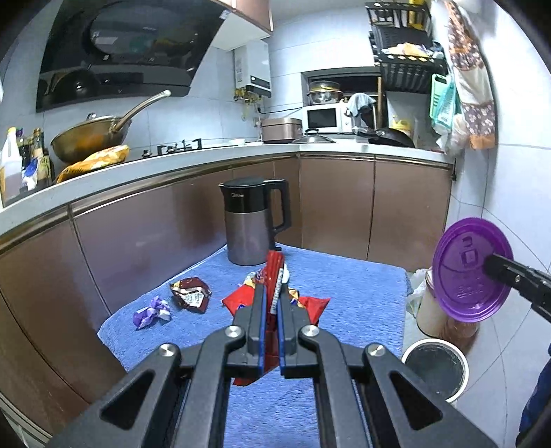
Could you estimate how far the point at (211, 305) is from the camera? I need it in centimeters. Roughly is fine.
I'd say 46 cm.
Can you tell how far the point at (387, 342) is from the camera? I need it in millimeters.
I'd say 315 mm.
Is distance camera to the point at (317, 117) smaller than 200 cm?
yes
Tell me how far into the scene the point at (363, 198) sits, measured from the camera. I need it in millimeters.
The camera is 1139 mm from the point at (363, 198).
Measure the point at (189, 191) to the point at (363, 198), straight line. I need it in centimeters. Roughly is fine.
My estimate is 93 cm.
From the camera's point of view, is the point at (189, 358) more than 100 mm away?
no
